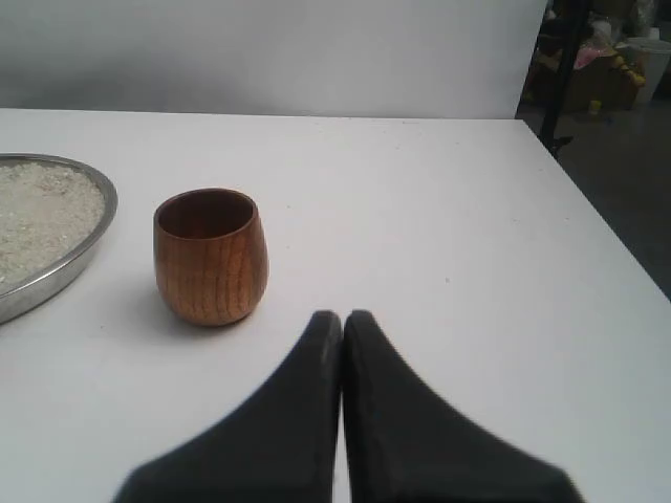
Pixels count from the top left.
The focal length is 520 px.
Question: Which is farther from the spot the photo was taken from, the wooden cup seen at [210, 257] or pixel [16, 111]?
Answer: The farther one is pixel [16, 111].

Question: I need to know: is pixel [654, 40] over 200 cm from the camera? (Y/N)
Answer: Y

Question: Compare the depth of pixel [419, 403] and pixel [262, 365]. Which is farther?
Answer: That would be pixel [262, 365].

Question: How far into the scene is pixel [393, 395], counting from the camera?
Answer: About 8.1 cm from the camera.

Question: Distance between pixel [393, 395] and the wooden cup seen at [210, 257] please
Answer: Estimated: 25.0 cm.

Question: Give the depth of pixel [543, 335] relative to the camera.
Answer: The camera is 36.8 cm from pixel [543, 335].

